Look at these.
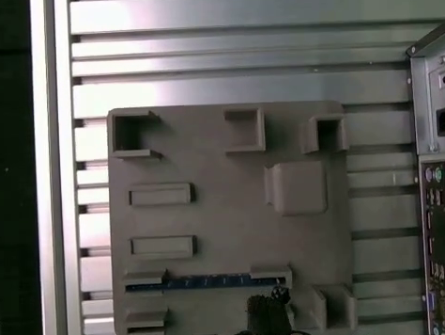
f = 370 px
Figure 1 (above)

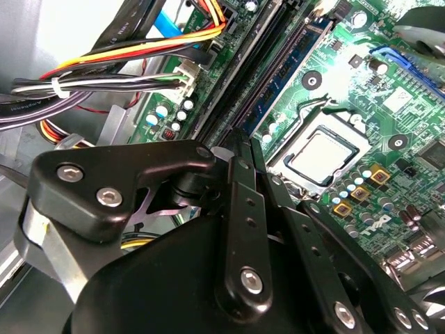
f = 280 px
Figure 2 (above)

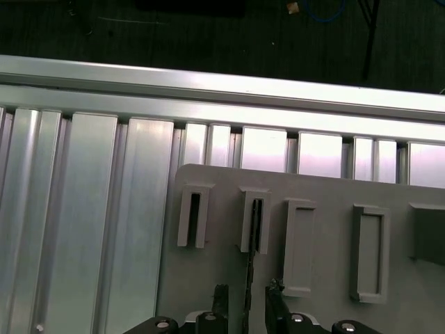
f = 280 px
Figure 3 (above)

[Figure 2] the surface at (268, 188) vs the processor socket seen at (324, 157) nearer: surface at (268, 188)
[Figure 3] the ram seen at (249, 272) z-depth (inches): 6.5
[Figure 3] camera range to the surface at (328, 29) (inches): 41.2
